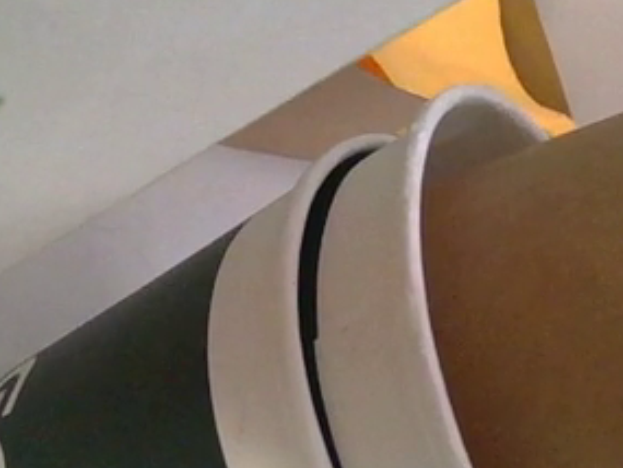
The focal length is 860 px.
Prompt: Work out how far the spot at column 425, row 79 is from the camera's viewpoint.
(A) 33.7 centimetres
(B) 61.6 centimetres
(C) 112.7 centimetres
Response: A

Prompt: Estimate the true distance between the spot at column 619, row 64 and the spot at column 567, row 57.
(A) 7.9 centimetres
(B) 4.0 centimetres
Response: B

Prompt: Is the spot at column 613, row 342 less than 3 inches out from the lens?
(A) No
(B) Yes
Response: A

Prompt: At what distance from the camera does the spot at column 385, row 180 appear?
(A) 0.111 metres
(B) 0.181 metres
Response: A

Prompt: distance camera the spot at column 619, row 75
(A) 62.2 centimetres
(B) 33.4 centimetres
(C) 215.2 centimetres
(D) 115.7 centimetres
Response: A

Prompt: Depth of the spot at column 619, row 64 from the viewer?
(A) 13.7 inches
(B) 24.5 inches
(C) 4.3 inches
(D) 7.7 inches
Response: B

